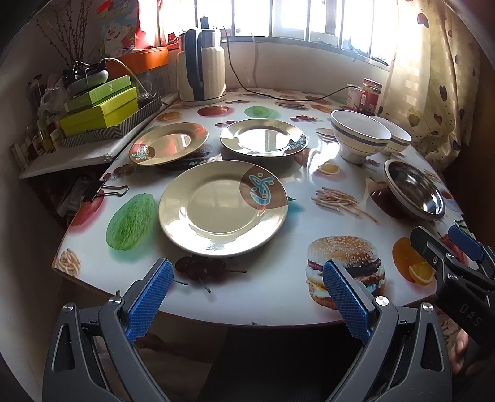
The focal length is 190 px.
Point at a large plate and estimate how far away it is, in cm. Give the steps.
Pixel: (222, 208)
Endpoints: (158, 208), (287, 208)
Apparent size = 287 - 158 = 129 px
True size ~ 14.5 cm
Distance from the camera = focal length * true size / apparent size = 190 * 14.5 / 129 = 21.4 cm
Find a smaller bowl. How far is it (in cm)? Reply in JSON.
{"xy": [361, 137], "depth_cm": 22.4}
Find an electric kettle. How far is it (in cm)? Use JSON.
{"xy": [201, 56], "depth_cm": 37.4}
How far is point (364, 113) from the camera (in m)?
0.470
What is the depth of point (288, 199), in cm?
23.0
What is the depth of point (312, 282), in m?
0.158
